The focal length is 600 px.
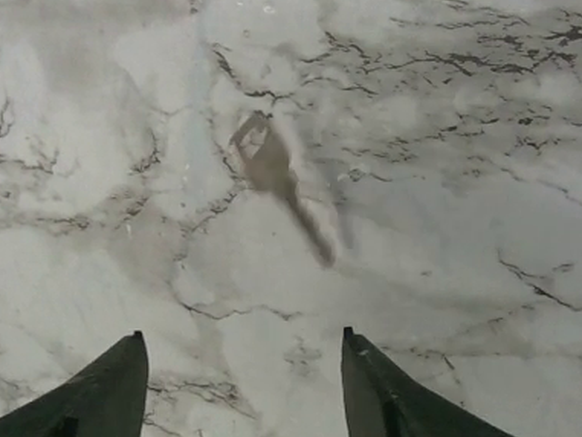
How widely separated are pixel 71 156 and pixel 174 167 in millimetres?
53

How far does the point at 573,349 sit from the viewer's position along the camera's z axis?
0.579 feet

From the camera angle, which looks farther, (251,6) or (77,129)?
(77,129)

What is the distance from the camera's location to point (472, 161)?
176 mm

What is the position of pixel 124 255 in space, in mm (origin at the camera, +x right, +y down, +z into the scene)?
(-69, 16, 247)

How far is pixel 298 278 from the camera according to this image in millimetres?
213

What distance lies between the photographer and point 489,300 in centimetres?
18.4

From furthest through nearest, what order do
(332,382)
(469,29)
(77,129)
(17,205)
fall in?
(17,205) > (77,129) > (332,382) > (469,29)

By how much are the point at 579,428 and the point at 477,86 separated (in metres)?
0.11

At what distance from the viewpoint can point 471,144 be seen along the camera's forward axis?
0.17 m

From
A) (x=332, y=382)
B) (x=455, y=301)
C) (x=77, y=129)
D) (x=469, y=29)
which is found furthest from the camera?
(x=77, y=129)

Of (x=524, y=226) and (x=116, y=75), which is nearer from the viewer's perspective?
(x=524, y=226)

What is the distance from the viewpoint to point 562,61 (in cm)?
16.0

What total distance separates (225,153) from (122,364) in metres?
0.10

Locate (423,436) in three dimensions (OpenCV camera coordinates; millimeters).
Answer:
(19, 31, 84)

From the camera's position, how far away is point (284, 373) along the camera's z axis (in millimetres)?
227

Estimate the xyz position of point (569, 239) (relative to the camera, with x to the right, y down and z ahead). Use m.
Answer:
(0.078, 0.006, 0.170)

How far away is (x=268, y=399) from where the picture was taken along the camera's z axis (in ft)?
0.77

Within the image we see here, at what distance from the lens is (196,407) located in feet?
0.83

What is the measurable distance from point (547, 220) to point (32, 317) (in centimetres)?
23.5

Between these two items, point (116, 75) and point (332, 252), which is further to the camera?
point (116, 75)

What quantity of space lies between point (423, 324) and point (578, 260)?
5.1 cm

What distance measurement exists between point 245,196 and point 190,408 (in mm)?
104
